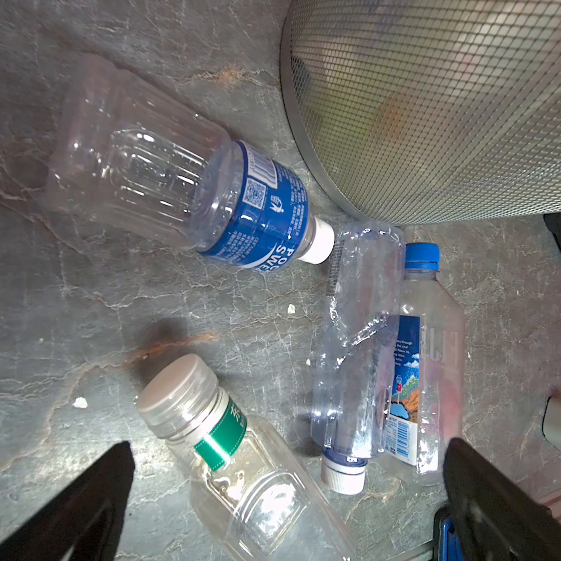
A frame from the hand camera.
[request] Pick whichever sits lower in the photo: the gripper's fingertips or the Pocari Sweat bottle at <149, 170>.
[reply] the gripper's fingertips
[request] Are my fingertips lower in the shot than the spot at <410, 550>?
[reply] no
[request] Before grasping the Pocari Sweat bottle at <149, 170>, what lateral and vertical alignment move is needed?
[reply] left by 5.7 centimetres / up by 6.7 centimetres
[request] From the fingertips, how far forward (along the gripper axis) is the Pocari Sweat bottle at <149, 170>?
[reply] roughly 7.1 centimetres
